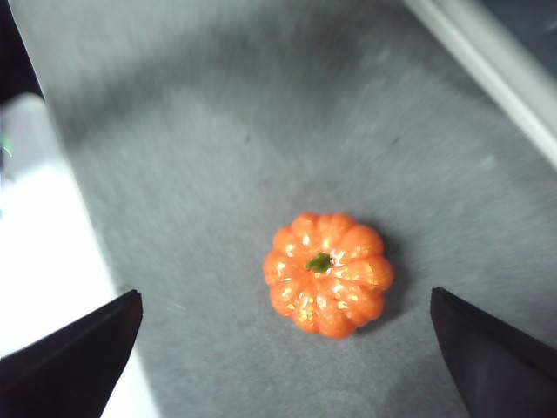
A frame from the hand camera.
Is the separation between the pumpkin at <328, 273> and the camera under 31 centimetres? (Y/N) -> Y.
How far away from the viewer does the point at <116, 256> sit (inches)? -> 13.0 inches.
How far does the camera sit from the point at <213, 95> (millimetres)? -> 359 millimetres.
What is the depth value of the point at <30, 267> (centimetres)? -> 34.0 centimetres.
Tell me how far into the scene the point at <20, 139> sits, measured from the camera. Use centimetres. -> 38.5 centimetres.
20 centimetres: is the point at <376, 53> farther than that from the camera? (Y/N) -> Y.
